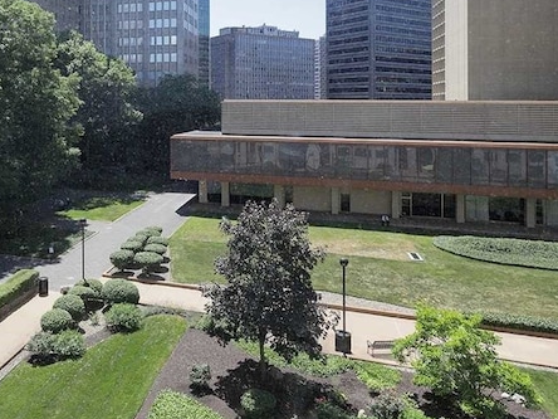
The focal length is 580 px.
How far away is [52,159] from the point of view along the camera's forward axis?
35.7 m

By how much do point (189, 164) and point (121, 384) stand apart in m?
28.9

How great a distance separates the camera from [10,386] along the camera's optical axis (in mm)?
16607

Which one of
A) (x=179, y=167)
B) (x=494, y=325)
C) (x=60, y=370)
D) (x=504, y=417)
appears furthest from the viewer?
(x=179, y=167)

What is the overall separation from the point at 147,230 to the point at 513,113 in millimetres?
24979

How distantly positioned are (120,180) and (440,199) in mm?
28236

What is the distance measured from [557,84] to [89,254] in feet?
121

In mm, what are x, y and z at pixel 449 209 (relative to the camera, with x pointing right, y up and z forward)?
(11752, 0, 39503)

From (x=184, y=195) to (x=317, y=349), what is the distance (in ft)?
113

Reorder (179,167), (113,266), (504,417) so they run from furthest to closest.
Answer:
1. (179,167)
2. (113,266)
3. (504,417)

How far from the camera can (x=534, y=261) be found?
2881 centimetres

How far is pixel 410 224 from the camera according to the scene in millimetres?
38552

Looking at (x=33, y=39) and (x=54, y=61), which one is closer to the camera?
(x=33, y=39)

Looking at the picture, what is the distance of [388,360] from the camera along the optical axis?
60.3ft

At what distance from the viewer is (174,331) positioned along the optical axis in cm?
1984

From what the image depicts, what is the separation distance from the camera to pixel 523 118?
3841 centimetres

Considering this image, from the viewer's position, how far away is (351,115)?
4284cm

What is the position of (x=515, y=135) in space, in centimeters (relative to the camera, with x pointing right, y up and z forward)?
(1593, 498, 3850)

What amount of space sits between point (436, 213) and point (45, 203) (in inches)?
1089

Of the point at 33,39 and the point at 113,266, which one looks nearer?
the point at 113,266

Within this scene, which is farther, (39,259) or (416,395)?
(39,259)

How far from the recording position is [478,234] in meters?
35.8

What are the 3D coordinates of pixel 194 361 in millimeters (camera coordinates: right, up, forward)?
(-2551, -4592, 17464)
